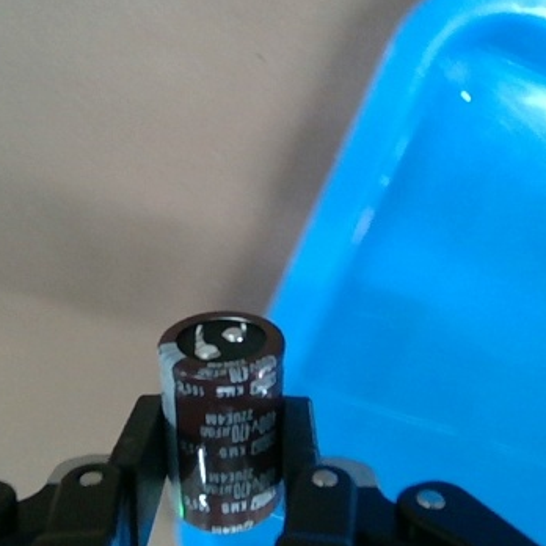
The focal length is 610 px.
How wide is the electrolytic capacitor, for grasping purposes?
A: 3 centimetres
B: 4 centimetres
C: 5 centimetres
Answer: A: 3 centimetres
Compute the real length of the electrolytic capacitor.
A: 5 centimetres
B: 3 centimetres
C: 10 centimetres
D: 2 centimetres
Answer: A: 5 centimetres
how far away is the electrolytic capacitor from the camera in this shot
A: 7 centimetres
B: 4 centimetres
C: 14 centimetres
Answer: C: 14 centimetres
